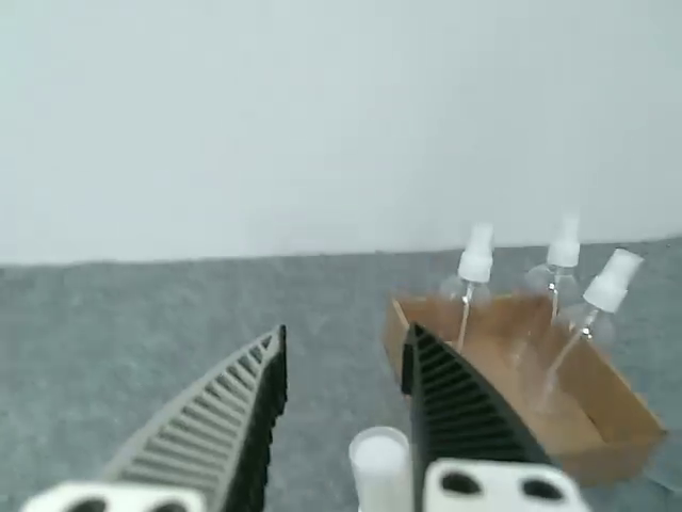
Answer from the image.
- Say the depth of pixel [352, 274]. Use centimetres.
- Roughly 53.4 centimetres.
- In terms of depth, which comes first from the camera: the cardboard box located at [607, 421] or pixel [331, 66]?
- The cardboard box located at [607, 421].
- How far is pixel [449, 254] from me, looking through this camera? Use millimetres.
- Roughly 592 millimetres.
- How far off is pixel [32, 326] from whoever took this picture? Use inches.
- Roughly 16.5 inches.
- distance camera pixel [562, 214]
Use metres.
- Roughly 0.619 metres.
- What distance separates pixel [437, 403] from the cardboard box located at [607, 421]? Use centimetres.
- Roughly 35.9 centimetres.
